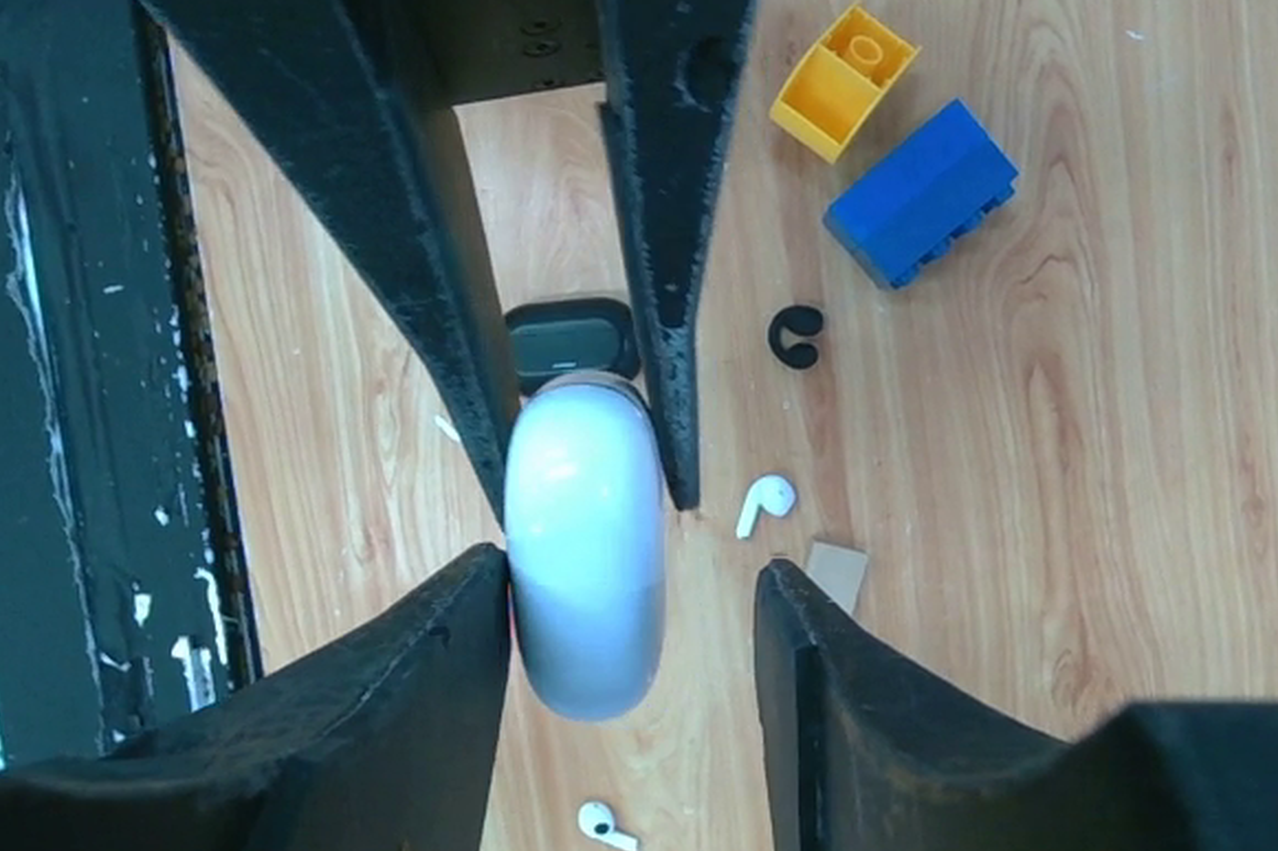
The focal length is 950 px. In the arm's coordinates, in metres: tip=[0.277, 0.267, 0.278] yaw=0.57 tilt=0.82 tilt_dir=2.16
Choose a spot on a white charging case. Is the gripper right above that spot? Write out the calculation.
White charging case: at (584, 478)
Going straight down, the gripper lands at: (630, 570)
Offset right in the picture ≈ -0.006 m
Offset up in the picture ≈ 0.015 m
Picture right, in the arm's axes = (cos(yaw), sin(yaw)) = (cos(0.57), sin(0.57)) = (0.842, 0.540)
Picture up, in the arm's axes = (-sin(yaw), cos(yaw)) = (-0.540, 0.842)
Move = offset right × picture right + offset up × picture up = -0.006 × (0.842, 0.540) + 0.015 × (-0.540, 0.842) = (-0.013, 0.009) m
New position = tip + move = (0.277, 0.267) + (-0.013, 0.009) = (0.264, 0.276) m
Distance to move = √((-0.013)² + 0.009²) = 0.016 m
Lined up (within 0.02 m)? 0.016 < 0.02, so yes
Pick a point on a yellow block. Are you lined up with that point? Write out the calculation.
Yellow block: at (854, 60)
Going straight down, the gripper lands at: (630, 570)
Offset right in the picture ≈ 0.069 m
Offset up in the picture ≈ 0.153 m
Picture right, in the arm's axes = (cos(yaw), sin(yaw)) = (cos(0.57), sin(0.57)) = (0.842, 0.540)
Picture up, in the arm's axes = (-sin(yaw), cos(yaw)) = (-0.540, 0.842)
Move = offset right × picture right + offset up × picture up = 0.069 × (0.842, 0.540) + 0.153 × (-0.540, 0.842) = (-0.025, 0.166) m
New position = tip + move = (0.277, 0.267) + (-0.025, 0.166) = (0.252, 0.433) m
Distance to move = √((-0.025)² + 0.166²) = 0.168 m
Lined up (within 0.02 m)? 0.168 ≥ 0.02, so no
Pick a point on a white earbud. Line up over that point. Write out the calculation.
White earbud: at (770, 493)
Going straight down, the gripper lands at: (630, 570)
Offset right in the picture ≈ 0.039 m
Offset up in the picture ≈ -0.014 m (as if seen from straight overhead; perspective puts the point's pixel above the landing spot)
Picture right, in the arm's axes = (cos(yaw), sin(yaw)) = (cos(0.57), sin(0.57)) = (0.842, 0.540)
Picture up, in the arm's axes = (-sin(yaw), cos(yaw)) = (-0.540, 0.842)
Move = offset right × picture right + offset up × picture up = 0.039 × (0.842, 0.540) + (-0.014) × (-0.540, 0.842) = (0.040, 0.009) m
New position = tip + move = (0.277, 0.267) + (0.040, 0.009) = (0.317, 0.276) m
Distance to move = √(0.040² + 0.009²) = 0.041 m
Lined up already (within 0.02 m)? 0.041 ≥ 0.02, so no
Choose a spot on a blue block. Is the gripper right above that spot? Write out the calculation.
Blue block: at (927, 196)
Going straight down, the gripper lands at: (630, 570)
Offset right in the picture ≈ 0.097 m
Offset up in the picture ≈ 0.104 m
Picture right, in the arm's axes = (cos(yaw), sin(yaw)) = (cos(0.57), sin(0.57)) = (0.842, 0.540)
Picture up, in the arm's axes = (-sin(yaw), cos(yaw)) = (-0.540, 0.842)
Move = offset right × picture right + offset up × picture up = 0.097 × (0.842, 0.540) + 0.104 × (-0.540, 0.842) = (0.026, 0.140) m
New position = tip + move = (0.277, 0.267) + (0.026, 0.140) = (0.303, 0.407) m
Distance to move = √(0.026² + 0.140²) = 0.142 m
Lined up (within 0.02 m)? 0.142 ≥ 0.02, so no
